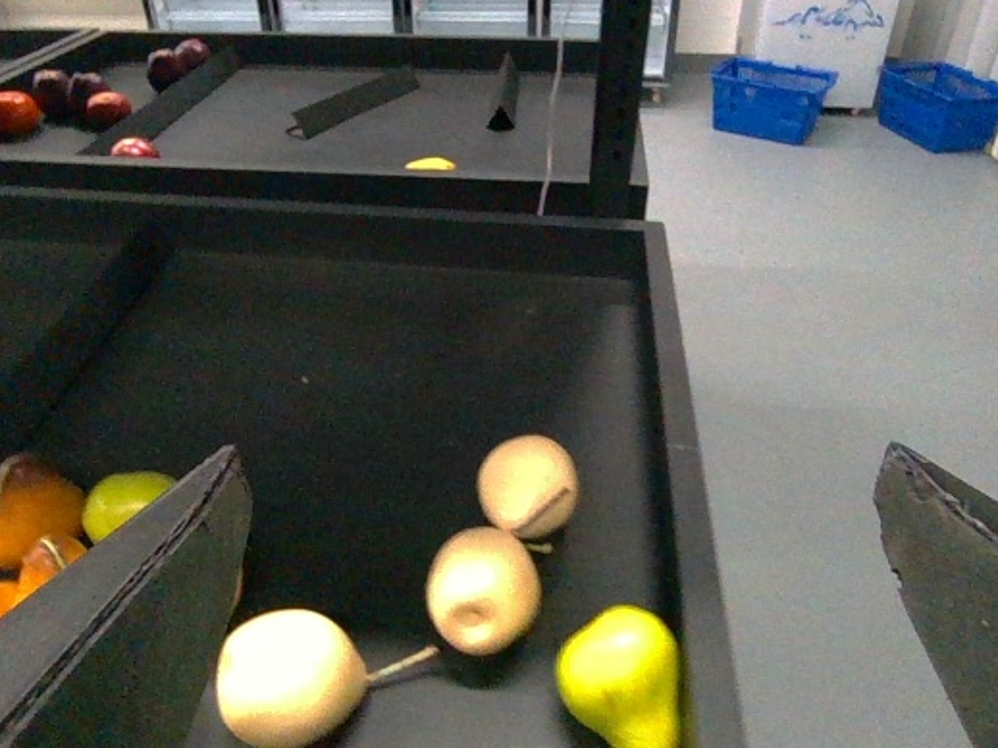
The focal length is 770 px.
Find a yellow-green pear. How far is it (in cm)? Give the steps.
Location: (621, 671)
Edges: (555, 676), (681, 676)
Size in the image = 681 − 555 = 126 px
Real size ≈ 7.3 cm
Depth = focal length × real size ÷ size in the image = 770 × 7.3 ÷ 126 = 44.6 cm
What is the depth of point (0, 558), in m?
0.56
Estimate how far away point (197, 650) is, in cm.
8.6
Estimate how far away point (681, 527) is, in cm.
53.8
